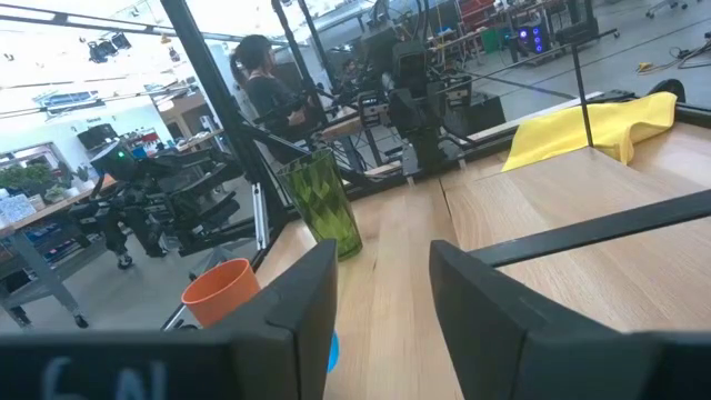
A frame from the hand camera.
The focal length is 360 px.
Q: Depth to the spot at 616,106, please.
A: 0.60 m
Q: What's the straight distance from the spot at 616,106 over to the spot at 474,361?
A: 0.70 m
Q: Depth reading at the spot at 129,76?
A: 4.43 m
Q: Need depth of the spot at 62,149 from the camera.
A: 3.88 m
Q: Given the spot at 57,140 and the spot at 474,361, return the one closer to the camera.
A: the spot at 474,361
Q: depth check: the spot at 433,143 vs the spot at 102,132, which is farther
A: the spot at 102,132
